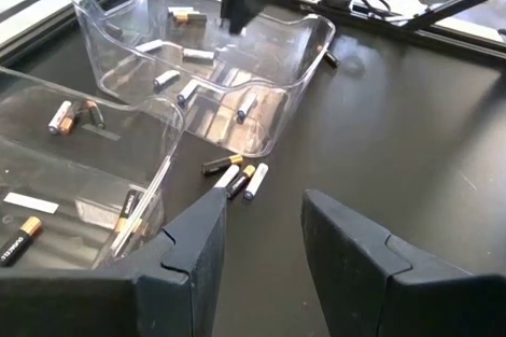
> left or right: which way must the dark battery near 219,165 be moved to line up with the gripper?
right
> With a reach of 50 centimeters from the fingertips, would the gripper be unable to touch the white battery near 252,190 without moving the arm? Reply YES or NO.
NO
